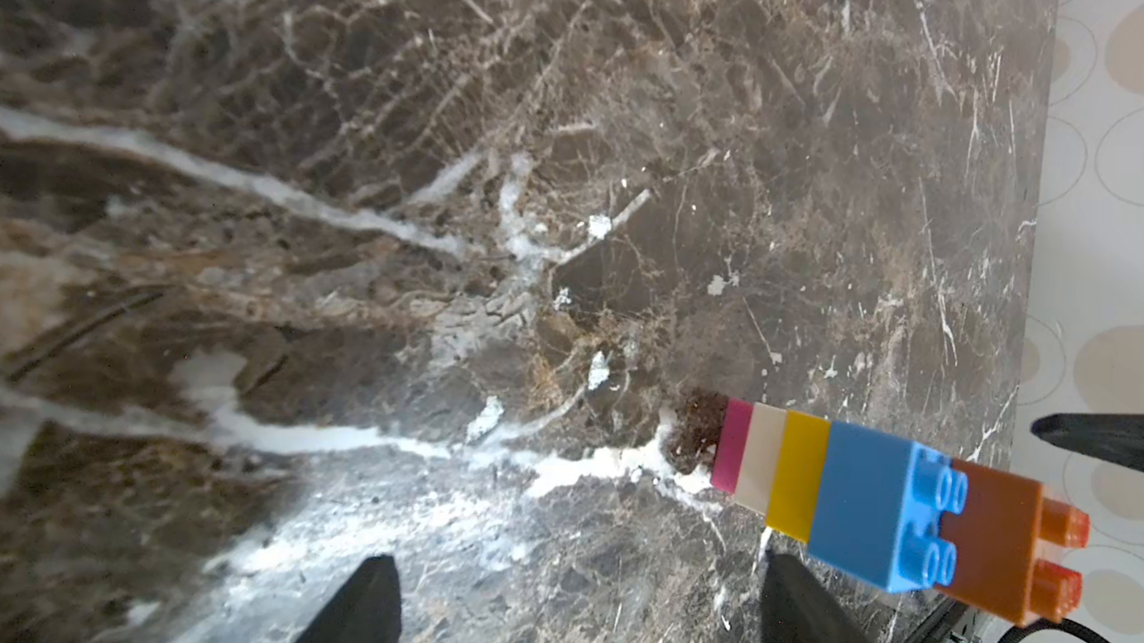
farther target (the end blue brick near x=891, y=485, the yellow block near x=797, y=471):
the yellow block
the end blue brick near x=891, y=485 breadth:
3 cm
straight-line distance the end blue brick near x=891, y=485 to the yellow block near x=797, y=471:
3 cm
